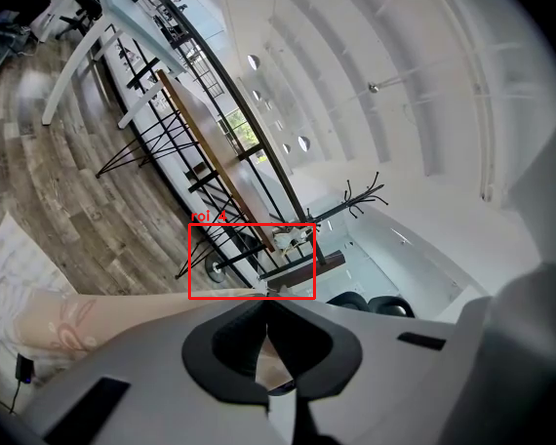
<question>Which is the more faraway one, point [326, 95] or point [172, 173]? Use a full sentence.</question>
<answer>Depth comparison of point [326, 95] and point [172, 173]: the farther is point [326, 95].</answer>
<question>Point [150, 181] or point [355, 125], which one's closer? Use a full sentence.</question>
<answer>In the depth comparison of point [355, 125] and point [150, 181], the closer one is point [150, 181].</answer>
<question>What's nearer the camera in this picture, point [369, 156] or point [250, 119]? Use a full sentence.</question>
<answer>Weighing point [369, 156] against point [250, 119] for camera distance, the nearer is point [250, 119].</answer>
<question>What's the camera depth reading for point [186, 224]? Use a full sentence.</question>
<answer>The camera sees point [186, 224] at a depth of 1.23 m.</answer>
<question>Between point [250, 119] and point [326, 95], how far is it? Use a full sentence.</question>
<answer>The segment joining point [326, 95] and point [250, 119] has a length of 4.51 m.</answer>
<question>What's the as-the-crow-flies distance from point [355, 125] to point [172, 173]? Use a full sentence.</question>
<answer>The Euclidean distance from point [355, 125] to point [172, 173] measures 4.80 m.</answer>
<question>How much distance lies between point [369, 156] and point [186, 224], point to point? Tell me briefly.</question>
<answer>Straight-line distance, point [369, 156] to point [186, 224]: 5.00 m.</answer>
